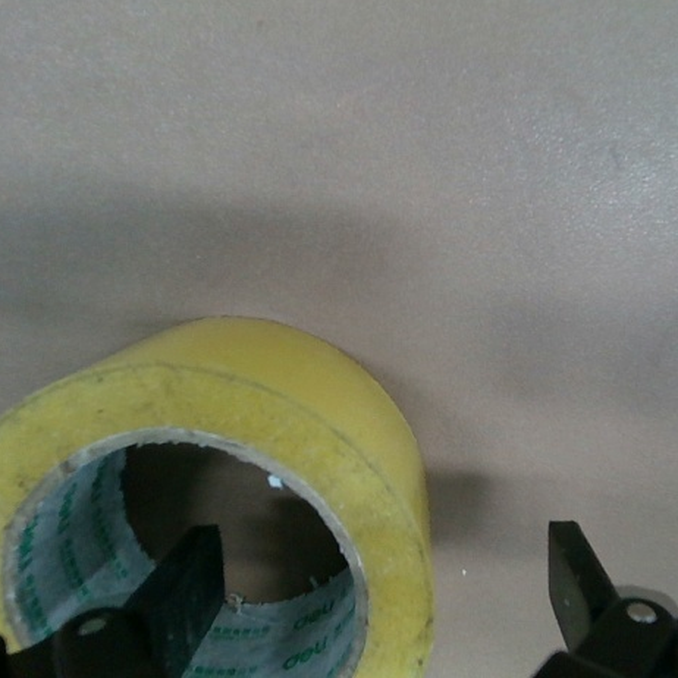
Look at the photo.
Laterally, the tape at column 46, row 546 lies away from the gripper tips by 7.7 cm to the left.
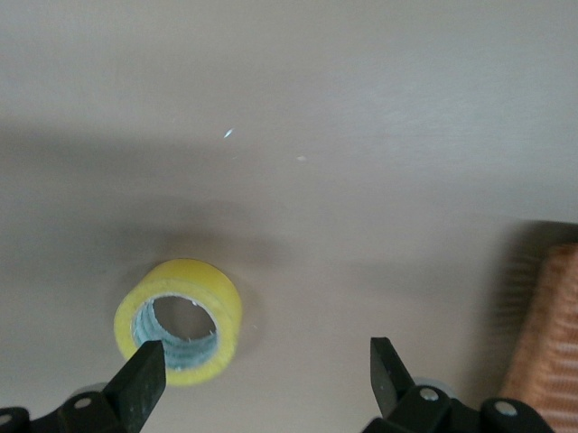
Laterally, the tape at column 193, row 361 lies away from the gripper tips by 7.4 cm to the left.
